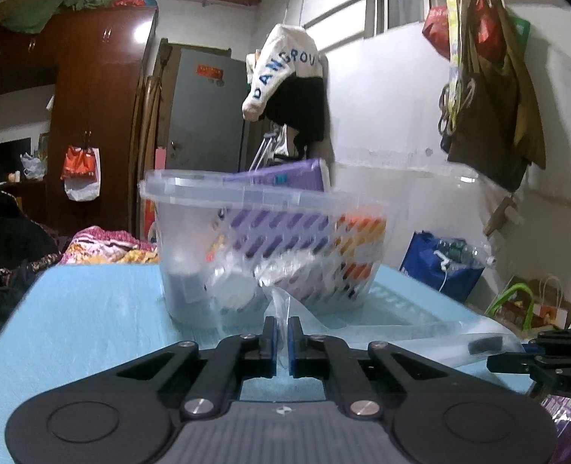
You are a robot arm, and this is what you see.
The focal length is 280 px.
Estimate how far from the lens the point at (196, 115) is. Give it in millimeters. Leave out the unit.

2401

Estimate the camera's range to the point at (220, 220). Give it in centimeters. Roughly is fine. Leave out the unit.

20

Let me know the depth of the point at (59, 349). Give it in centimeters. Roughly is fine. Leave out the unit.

15

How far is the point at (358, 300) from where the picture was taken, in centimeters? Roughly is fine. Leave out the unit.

32

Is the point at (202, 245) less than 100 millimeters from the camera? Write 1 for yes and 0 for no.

0

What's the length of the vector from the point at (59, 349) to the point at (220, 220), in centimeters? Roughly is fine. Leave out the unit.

17

